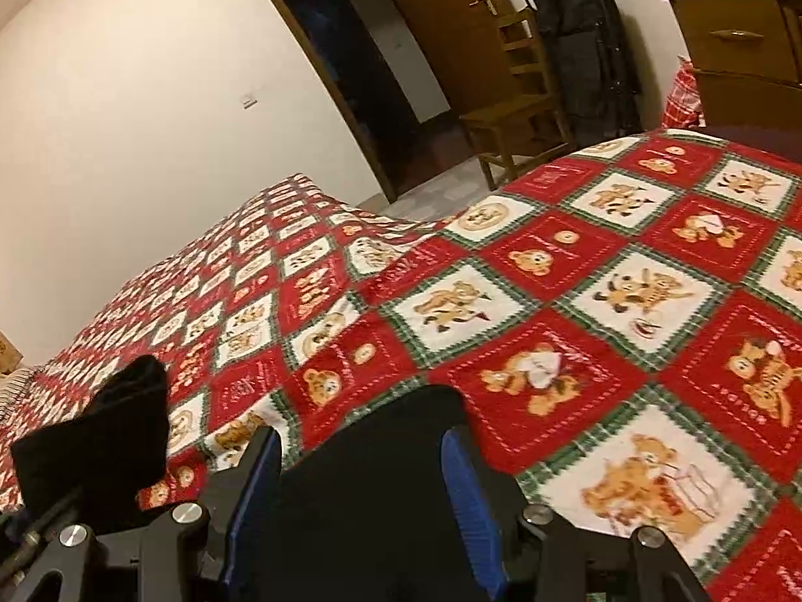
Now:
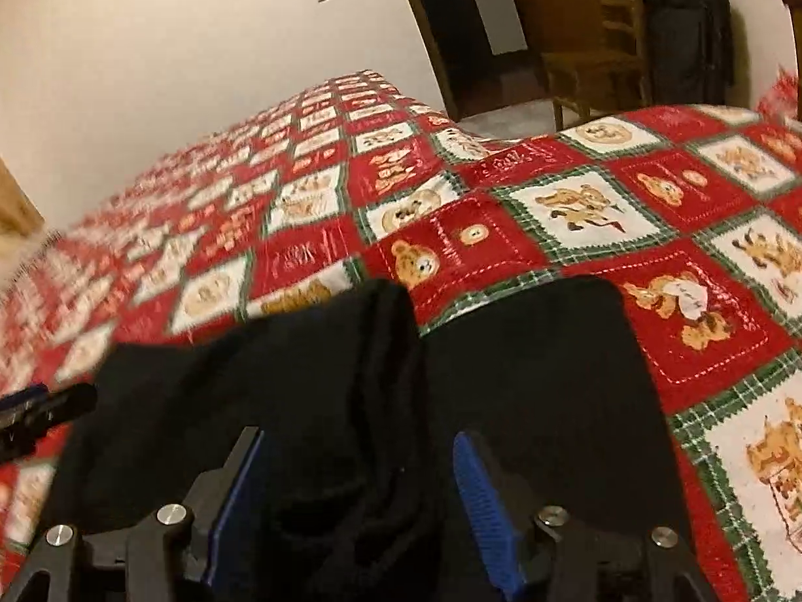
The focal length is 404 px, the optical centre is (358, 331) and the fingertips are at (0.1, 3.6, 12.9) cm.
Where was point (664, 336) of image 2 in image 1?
[511, 411]
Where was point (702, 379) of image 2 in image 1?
[543, 442]
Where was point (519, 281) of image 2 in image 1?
[392, 392]
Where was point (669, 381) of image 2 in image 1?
[509, 452]
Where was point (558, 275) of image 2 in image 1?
[423, 381]
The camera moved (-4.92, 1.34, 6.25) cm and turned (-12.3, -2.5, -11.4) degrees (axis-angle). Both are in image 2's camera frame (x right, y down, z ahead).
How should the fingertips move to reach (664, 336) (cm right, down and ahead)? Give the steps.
In image 1: (511, 411)
Lens distortion: too large to triangulate
Depth by eye ≈ 13.7 cm
Right of the camera ≈ 13.2 cm
Down from the camera ≈ 0.2 cm
From the fingertips = (right, down, depth) - fingertips = (13.2, 0.2, 13.7) - (0.1, 3.6, 12.9) = (13.1, -3.4, 0.8) cm
Between the fingers? no
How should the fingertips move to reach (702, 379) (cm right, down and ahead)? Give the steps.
In image 1: (543, 442)
Lens distortion: too large to triangulate
Depth by eye ≈ 11.5 cm
Right of the camera ≈ 13.6 cm
Down from the camera ≈ 1.9 cm
From the fingertips = (right, down, depth) - fingertips = (13.6, 1.9, 11.5) - (0.1, 3.6, 12.9) = (13.5, -1.7, -1.4) cm
Between the fingers? no
